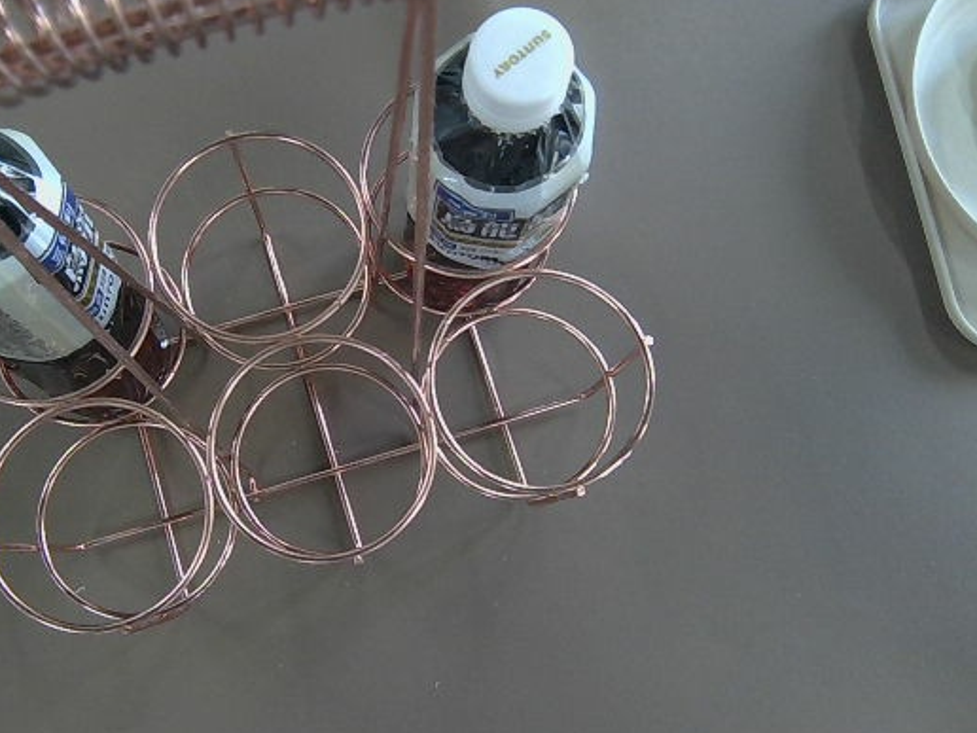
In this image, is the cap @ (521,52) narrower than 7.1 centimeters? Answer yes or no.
Yes.
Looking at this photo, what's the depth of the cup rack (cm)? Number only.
13.1
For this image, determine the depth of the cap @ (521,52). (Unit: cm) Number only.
24.8
